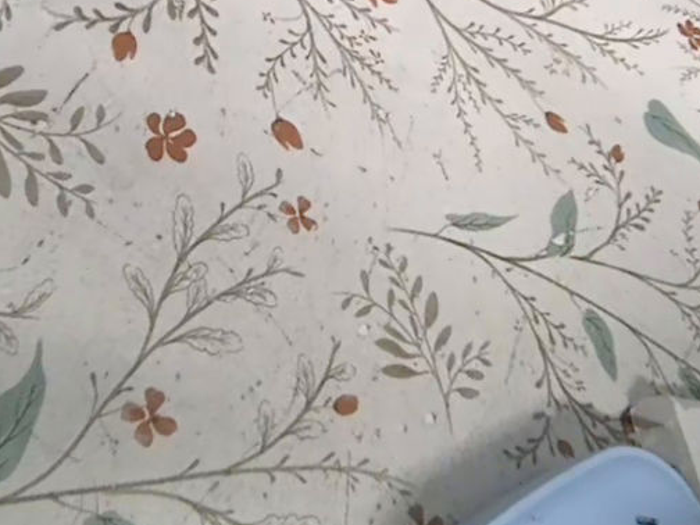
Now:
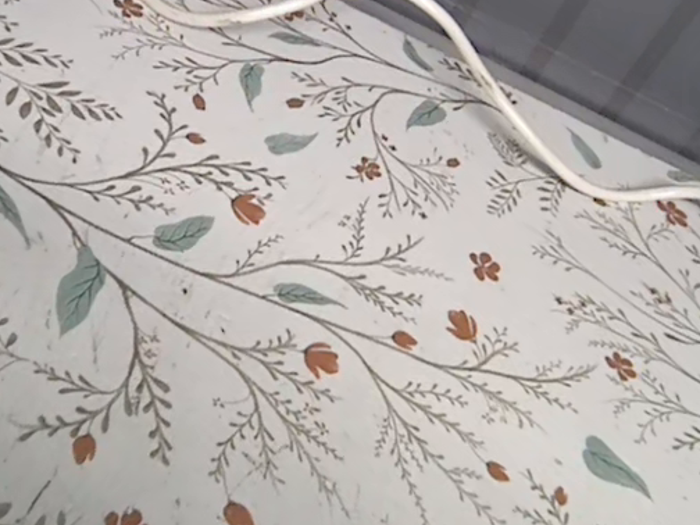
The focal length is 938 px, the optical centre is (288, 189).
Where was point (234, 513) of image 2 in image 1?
[281, 129]
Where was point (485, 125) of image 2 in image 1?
out of view
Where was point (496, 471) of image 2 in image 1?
[554, 122]
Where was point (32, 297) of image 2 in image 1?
out of view
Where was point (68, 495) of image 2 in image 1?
[108, 90]
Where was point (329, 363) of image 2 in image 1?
out of view
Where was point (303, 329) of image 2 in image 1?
out of view
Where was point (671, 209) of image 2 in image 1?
out of view
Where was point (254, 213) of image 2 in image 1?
out of view
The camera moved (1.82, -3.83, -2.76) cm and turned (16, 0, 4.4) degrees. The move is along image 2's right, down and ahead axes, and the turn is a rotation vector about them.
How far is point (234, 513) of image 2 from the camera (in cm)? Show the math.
Match in image 1: (281, 129)
Lens distortion: small, but non-square pixels can throw off triangulation
Depth by eye: about 32.1 cm
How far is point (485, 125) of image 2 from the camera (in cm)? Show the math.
Match in image 1: out of view, so can't triangulate
Depth by eye: about 51.5 cm
